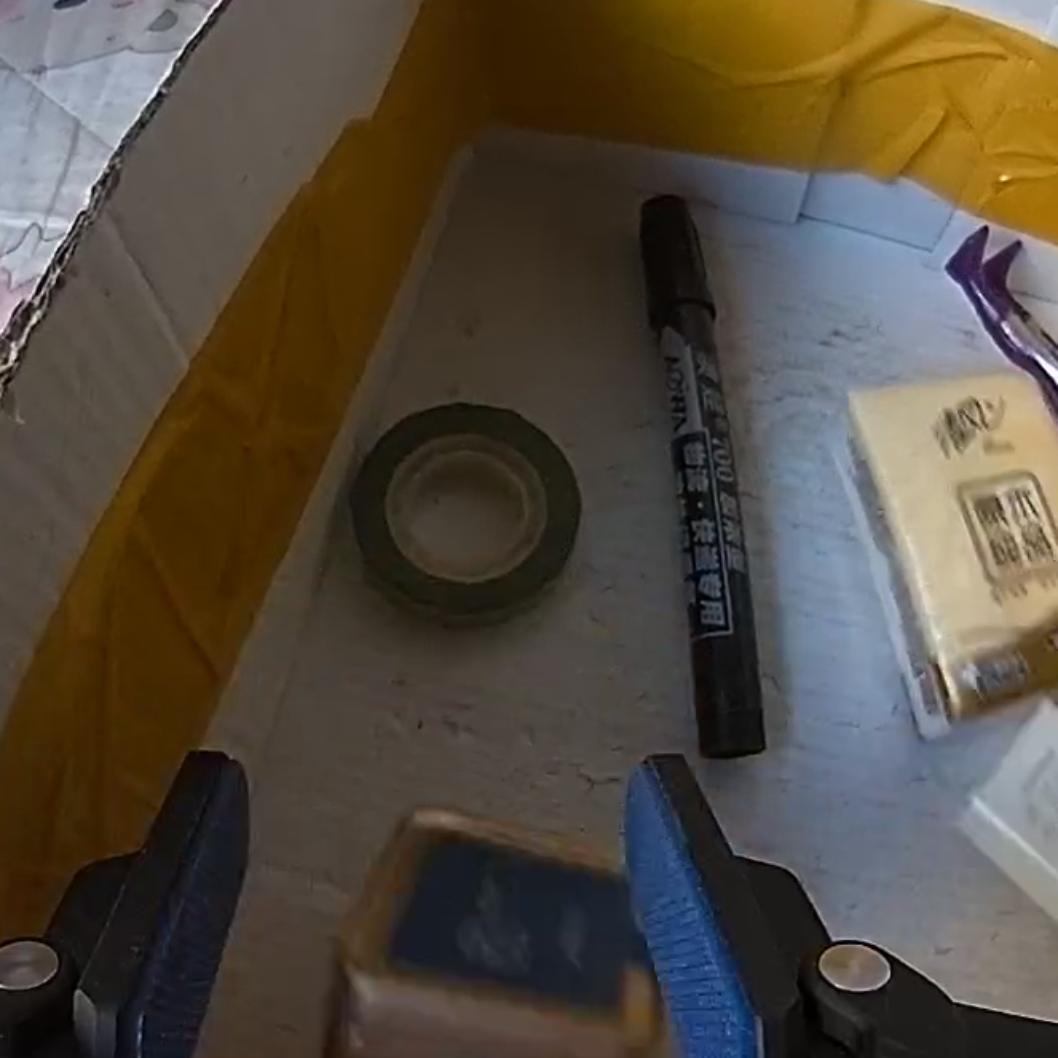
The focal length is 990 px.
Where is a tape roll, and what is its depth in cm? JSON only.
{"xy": [461, 439], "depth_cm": 21.3}
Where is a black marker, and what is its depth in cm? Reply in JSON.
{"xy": [675, 267], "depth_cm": 22.0}
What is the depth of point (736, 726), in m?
0.182
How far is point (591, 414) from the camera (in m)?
0.220
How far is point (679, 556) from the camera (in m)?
0.206
